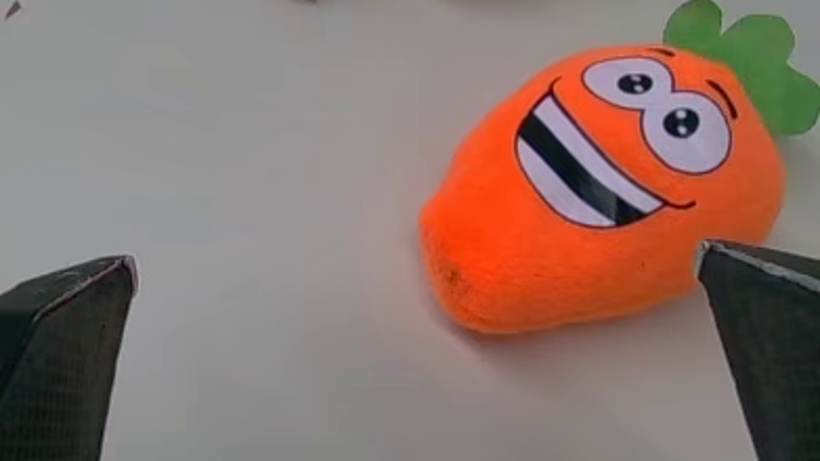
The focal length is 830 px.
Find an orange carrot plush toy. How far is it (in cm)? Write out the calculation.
Location: (571, 212)
Edge pixels: (566, 59), (676, 294)
Apparent size = sqrt((676 - 566)**2 + (294 - 59)**2) = 259 px
Physical size ~ 6.2 cm
Distance from the camera = focal length * physical size / apparent size = 830 * 6.2 / 259 = 19.9 cm
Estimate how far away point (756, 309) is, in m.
0.089
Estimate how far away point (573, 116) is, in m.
0.192
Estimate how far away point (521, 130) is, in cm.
19.3
